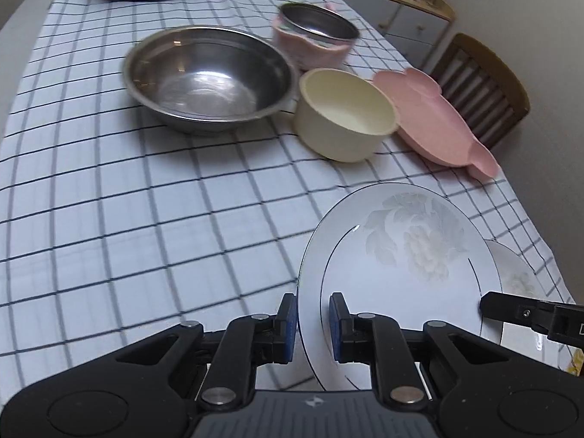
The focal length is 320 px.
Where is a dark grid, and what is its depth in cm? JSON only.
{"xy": [123, 204], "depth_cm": 23.1}
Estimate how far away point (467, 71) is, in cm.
100.4
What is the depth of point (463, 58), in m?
1.005
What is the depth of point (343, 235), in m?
0.175
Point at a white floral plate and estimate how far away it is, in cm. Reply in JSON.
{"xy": [398, 276], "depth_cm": 17.9}
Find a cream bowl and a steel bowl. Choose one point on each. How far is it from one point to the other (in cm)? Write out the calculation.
Cream bowl: at (344, 114), depth: about 36.8 cm
Steel bowl: at (209, 75), depth: about 34.0 cm
Offset across the image: about 16.7 cm
Depth offset = 36.8 - 34.0 = 2.8 cm
Total distance = sqrt(offset across the image^2 + depth offset^2) = sqrt(16.7^2 + 2.8^2) = 16.9 cm
